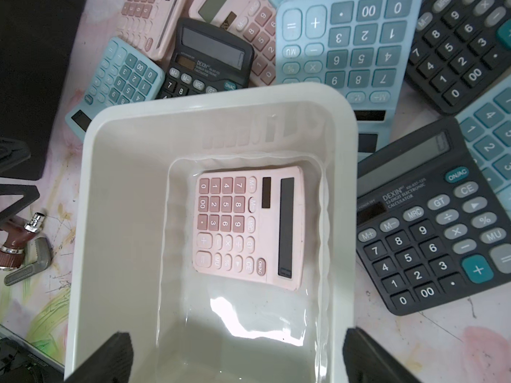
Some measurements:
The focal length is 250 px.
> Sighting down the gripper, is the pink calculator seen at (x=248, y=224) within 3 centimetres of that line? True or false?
false
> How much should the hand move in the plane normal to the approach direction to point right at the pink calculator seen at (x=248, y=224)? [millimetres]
To line the gripper up with the pink calculator seen at (x=248, y=224) in its own frame, it should move 13 millimetres right and 58 millimetres down.
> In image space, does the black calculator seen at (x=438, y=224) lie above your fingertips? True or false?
True.
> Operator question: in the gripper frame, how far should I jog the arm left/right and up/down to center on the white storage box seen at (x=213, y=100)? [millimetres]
Aligning the claw with the white storage box seen at (x=213, y=100) in the gripper's frame takes 17 millimetres left and 71 millimetres up.
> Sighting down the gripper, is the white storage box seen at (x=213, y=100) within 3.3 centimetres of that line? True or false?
false
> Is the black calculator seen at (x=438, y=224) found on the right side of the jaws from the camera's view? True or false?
true
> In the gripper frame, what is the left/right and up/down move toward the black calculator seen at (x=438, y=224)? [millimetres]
The alignment correction needed for the black calculator seen at (x=438, y=224) in the gripper's frame is 184 millimetres right and 28 millimetres down.
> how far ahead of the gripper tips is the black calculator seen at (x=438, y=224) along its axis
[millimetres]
Depth-wise, along the approach, the black calculator seen at (x=438, y=224) lies in front of the fingers by 132 millimetres.
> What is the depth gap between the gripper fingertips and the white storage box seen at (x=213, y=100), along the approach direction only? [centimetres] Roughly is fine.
The white storage box seen at (x=213, y=100) lies ahead of the gripper tips, along the gripper axis, by 12 centimetres.
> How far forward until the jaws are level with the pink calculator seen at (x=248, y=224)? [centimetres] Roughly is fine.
Projected onto the approach axis, the distance from the fingertips to the pink calculator seen at (x=248, y=224) comes to 18 centimetres.
